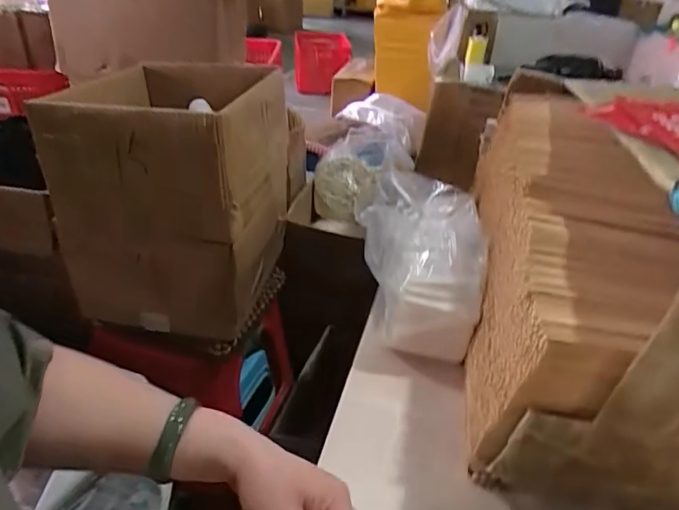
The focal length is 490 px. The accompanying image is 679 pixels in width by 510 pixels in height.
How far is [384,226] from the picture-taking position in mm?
622

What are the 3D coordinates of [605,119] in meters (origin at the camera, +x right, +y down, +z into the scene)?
(0.292, -0.149, 0.535)

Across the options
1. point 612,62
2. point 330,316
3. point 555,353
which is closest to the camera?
point 555,353

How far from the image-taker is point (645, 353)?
343 mm

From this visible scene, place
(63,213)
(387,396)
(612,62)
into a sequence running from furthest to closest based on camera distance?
(612,62) > (63,213) > (387,396)

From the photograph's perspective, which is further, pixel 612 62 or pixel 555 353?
pixel 612 62

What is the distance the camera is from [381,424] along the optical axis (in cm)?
55.9

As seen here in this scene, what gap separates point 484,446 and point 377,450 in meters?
0.125

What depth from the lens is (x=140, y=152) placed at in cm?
65.9

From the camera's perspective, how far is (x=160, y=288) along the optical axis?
77.1cm

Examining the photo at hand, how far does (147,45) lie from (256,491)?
1.166 meters

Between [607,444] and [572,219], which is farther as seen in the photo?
[572,219]

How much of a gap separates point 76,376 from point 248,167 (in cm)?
55.3

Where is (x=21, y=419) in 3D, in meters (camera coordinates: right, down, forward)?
(-0.220, 0.114, 0.338)

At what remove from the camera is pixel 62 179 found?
717mm

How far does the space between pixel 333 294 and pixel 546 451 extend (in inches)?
28.70

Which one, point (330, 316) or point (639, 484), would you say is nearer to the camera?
point (639, 484)

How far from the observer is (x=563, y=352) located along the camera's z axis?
1.221ft

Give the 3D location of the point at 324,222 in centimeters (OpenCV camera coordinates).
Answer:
(-3.9, -8.2, 123.4)

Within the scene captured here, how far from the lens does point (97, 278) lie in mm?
767

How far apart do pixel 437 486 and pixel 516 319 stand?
18.7 centimetres

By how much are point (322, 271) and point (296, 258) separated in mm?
67

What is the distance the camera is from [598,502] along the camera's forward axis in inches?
17.44
